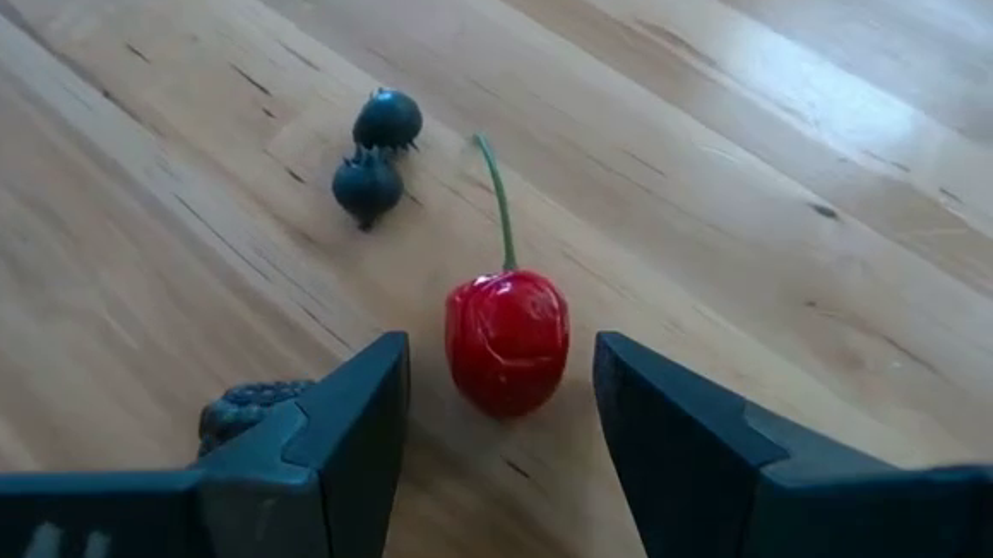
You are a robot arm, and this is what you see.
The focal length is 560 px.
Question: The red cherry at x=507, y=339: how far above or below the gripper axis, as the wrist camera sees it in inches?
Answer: 0.3 inches up.

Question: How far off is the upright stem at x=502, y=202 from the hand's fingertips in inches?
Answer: ~1.5 inches.

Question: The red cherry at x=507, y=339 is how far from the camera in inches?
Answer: ~3.9 inches.

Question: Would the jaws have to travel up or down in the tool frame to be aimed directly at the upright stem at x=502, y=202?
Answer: Up.

